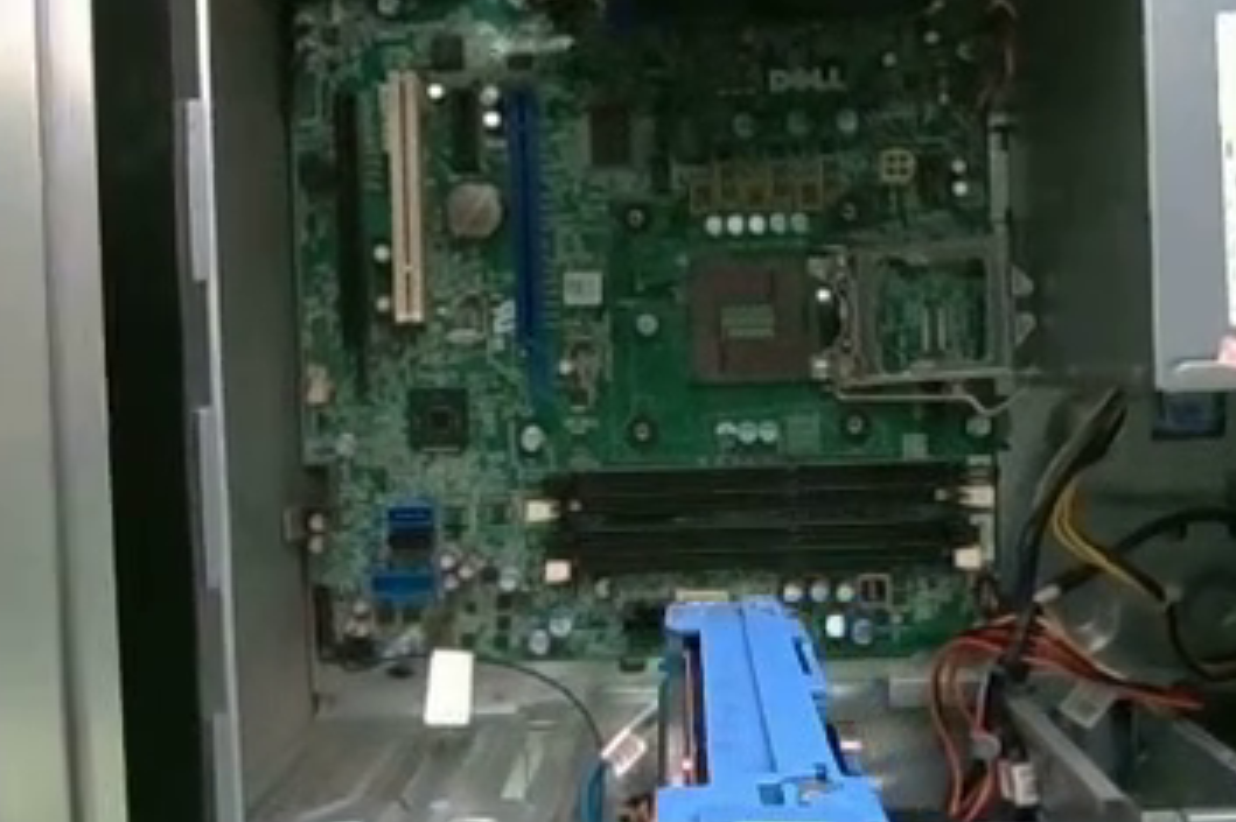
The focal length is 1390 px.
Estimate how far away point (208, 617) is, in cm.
34.1
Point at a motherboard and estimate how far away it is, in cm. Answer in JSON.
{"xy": [663, 288], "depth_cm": 48.7}
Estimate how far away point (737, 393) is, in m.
0.487
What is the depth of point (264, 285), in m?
0.458
